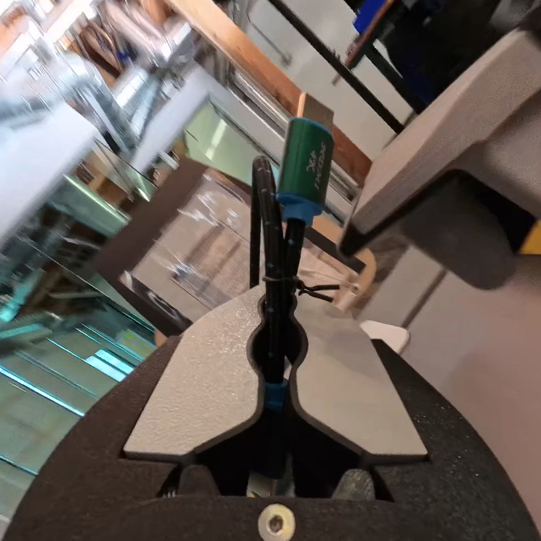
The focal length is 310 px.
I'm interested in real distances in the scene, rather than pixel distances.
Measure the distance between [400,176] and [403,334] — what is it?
0.504 metres

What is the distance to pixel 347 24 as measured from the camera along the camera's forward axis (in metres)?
5.221

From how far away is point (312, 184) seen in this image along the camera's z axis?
0.107 m

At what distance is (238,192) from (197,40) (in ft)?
11.287

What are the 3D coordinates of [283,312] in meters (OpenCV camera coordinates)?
(0.005, 0.015, 0.106)

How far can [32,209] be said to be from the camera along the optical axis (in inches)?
100.88

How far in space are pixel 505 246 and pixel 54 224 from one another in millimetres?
4822

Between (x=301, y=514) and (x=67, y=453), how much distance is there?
0.048 meters

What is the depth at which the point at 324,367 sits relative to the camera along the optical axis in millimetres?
82

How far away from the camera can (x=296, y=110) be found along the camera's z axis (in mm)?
2991

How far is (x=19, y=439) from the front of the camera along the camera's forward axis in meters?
3.638

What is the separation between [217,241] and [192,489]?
0.486m

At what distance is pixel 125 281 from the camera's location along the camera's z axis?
0.518 meters

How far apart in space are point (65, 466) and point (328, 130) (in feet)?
0.387

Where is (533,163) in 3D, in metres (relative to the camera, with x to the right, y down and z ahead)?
(0.067, -0.026, 0.080)

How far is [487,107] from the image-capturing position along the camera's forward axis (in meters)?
0.078

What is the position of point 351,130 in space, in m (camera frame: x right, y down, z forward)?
(1.301, -2.153, 5.174)

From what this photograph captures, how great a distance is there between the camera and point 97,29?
118.03 inches
